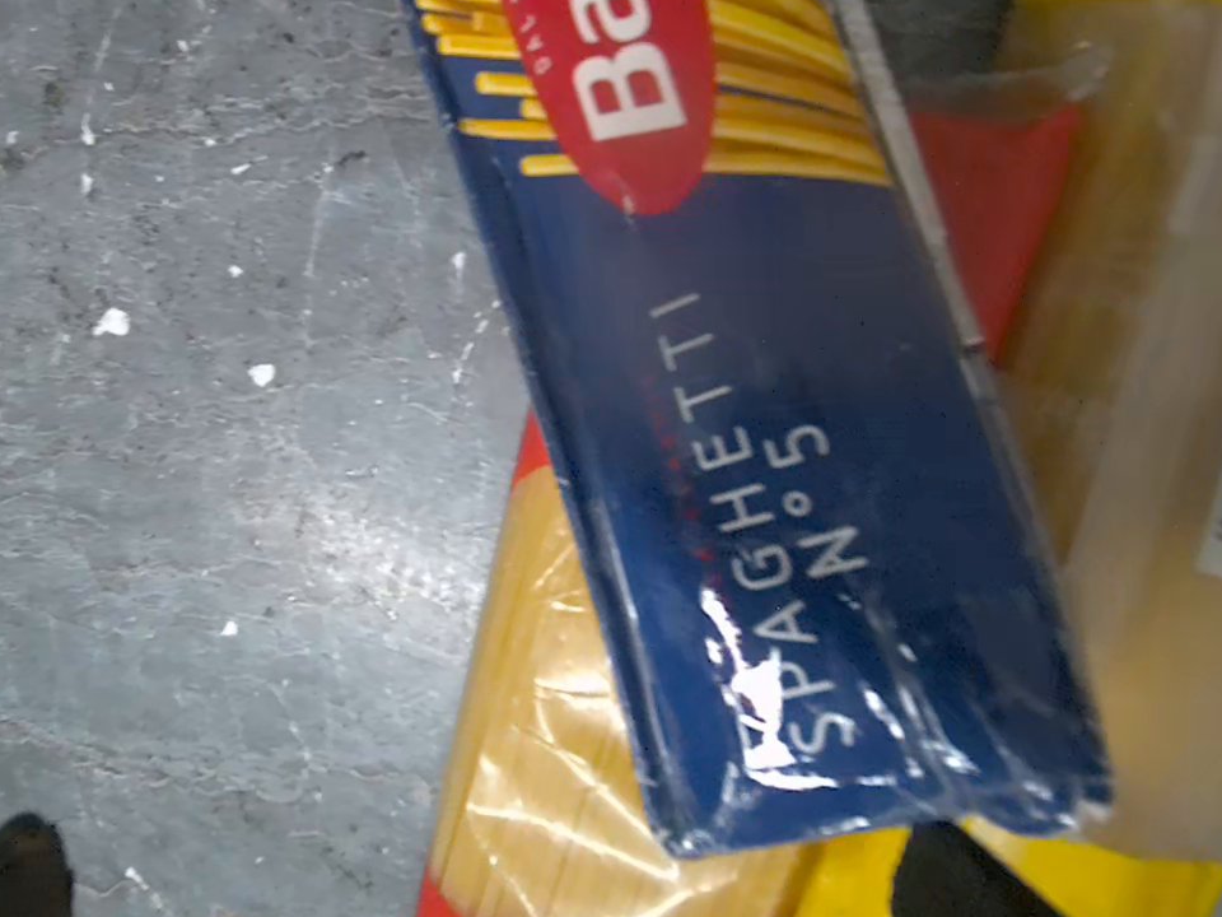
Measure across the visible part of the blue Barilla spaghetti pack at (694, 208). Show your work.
Real span ≈ 6.7 cm
Edge pixels: (494, 269), (910, 144)
Span in the image = √((910 - 494)² + (269 - 144)²) = 434 px
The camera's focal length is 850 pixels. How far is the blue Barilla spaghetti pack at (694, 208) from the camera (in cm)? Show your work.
Depth = focal length × real span / span in the image = 850 × 6.7 / 434 = 13.1 cm
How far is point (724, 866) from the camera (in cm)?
17.4
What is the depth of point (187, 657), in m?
0.25
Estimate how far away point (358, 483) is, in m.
0.23
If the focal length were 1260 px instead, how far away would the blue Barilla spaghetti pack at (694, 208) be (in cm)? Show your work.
Depth = focal length × real span / span in the image = 1260 × 6.7 / 434 = 19.5 cm
